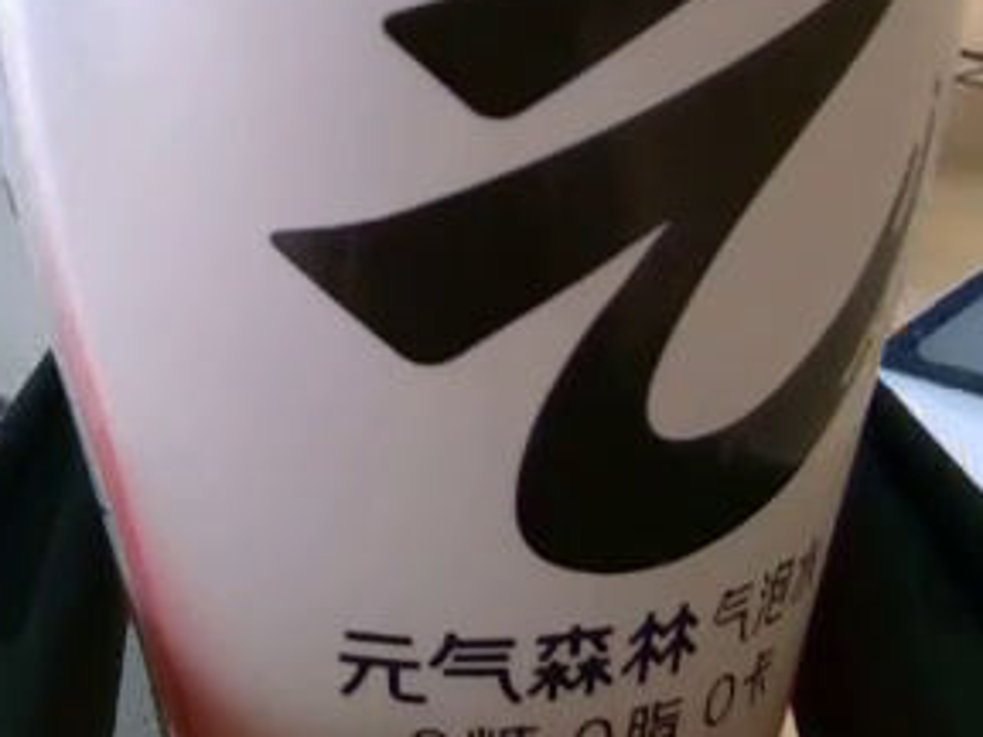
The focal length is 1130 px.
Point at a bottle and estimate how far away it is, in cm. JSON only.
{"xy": [472, 11], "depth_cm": 5.5}
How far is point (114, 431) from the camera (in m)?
0.073
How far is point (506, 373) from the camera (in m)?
0.064
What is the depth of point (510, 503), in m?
0.068
